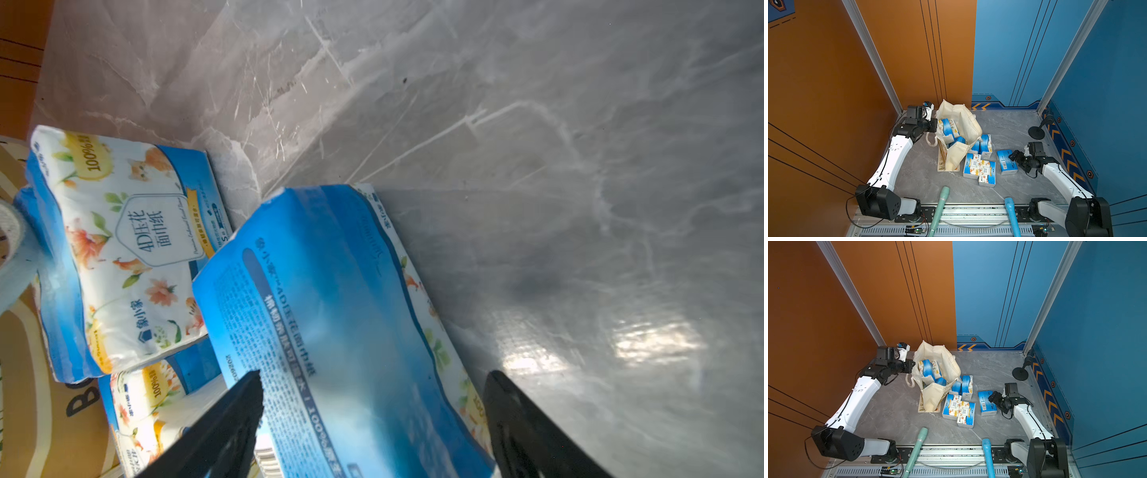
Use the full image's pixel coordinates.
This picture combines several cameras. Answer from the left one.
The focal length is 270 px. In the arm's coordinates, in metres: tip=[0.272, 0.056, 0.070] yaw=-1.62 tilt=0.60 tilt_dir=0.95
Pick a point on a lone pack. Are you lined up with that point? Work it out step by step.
Lone pack: at (331, 290)
Spot straight below the gripper: (375, 387)
Error right in the picture ≈ -0.017 m
Error up in the picture ≈ 0.031 m
Picture right, in the arm's axes = (cos(yaw), sin(yaw)) = (cos(-1.62), sin(-1.62)) = (-0.049, -0.999)
Picture up, in the arm's axes = (-sin(yaw), cos(yaw)) = (0.999, -0.049)
Move = error right × picture right + error up × picture up = -0.017 × (-0.049, -0.999) + 0.031 × (0.999, -0.049) = (0.032, 0.015) m
Target = tip + move = (0.272, 0.056) + (0.032, 0.015) = (0.304, 0.071) m
Distance to move = √(0.032² + 0.015²) = 0.035 m
Lined up (within 0.02 m)? 0.035 ≥ 0.02, so no
